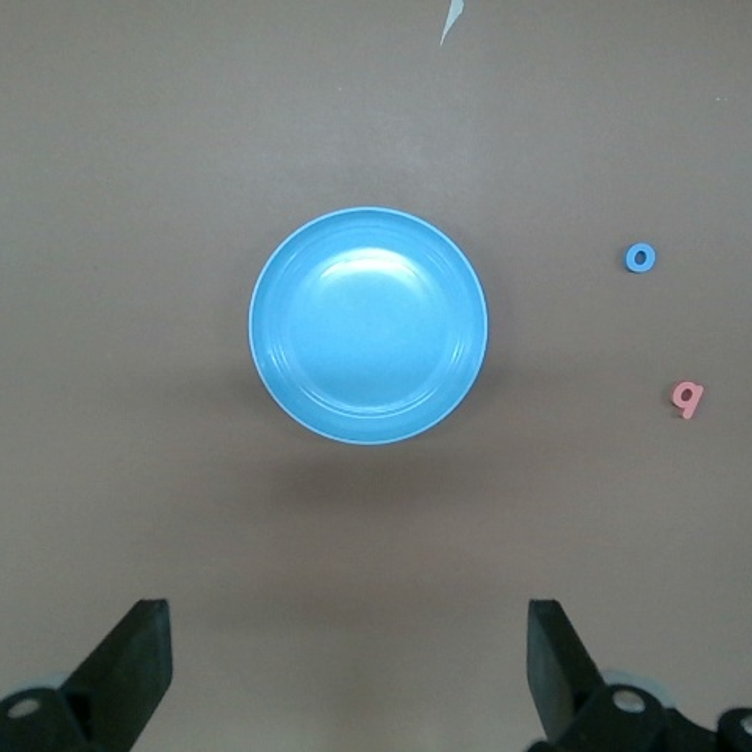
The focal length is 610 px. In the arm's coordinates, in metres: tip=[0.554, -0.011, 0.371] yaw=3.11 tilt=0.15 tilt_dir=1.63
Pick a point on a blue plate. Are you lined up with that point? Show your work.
Blue plate: pixel (368, 321)
Going straight down, the gripper lands at: (370, 354)
Error right in the image ≈ 0.000 m
Error up in the image ≈ 0.027 m
Image right, in the arm's axes = (cos(yaw), sin(yaw)) = (cos(3.11), sin(3.11)) = (-1.000, 0.032)
Image up, in the arm's axes = (-sin(yaw), cos(yaw)) = (-0.032, -1.000)
Move = error right · image right + error up · image up = 0.000 · (-1.000, 0.032) + 0.027 · (-0.032, -1.000) = (-0.001, -0.027) m
Target = tip + move = (0.554, -0.011) + (-0.001, -0.027) = (0.553, -0.038) m
Distance to move = √((-0.001)² + (-0.027)²) = 0.027 m
Lined up (within 0.02 m)? 0.027 ≥ 0.02, so no
